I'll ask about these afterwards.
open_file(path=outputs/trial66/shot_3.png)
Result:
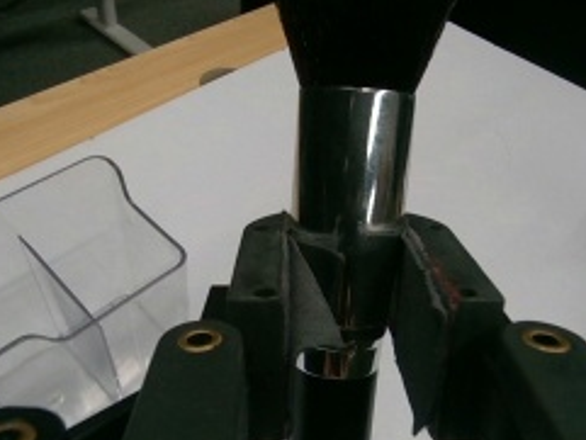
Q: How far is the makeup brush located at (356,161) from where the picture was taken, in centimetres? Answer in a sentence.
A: It's about 8.2 cm away.
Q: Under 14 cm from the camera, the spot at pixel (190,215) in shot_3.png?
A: no
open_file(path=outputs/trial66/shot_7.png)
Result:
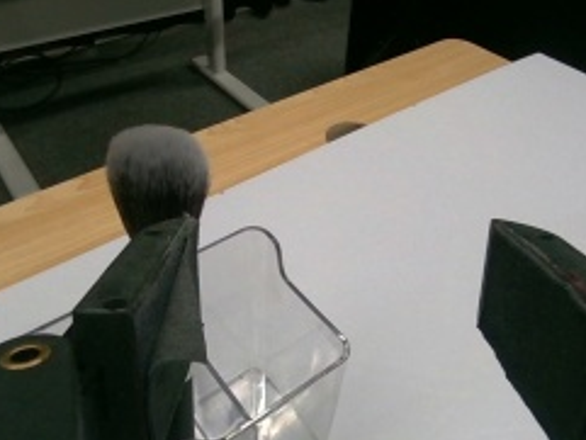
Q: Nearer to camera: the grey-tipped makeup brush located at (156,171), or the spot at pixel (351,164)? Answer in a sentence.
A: The grey-tipped makeup brush located at (156,171) is in front.
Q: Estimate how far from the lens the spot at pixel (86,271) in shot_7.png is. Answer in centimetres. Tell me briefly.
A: Around 32.0 cm.
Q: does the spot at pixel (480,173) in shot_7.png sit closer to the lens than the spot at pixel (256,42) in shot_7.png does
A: yes
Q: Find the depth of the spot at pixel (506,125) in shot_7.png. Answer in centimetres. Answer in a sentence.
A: The spot at pixel (506,125) in shot_7.png sits about 45.5 cm away.
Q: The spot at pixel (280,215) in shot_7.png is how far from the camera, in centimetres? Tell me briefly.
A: Roughly 36.6 cm from the viewpoint.
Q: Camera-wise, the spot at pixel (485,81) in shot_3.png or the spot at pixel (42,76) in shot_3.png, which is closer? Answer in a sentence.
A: The spot at pixel (485,81) in shot_3.png sits closer.
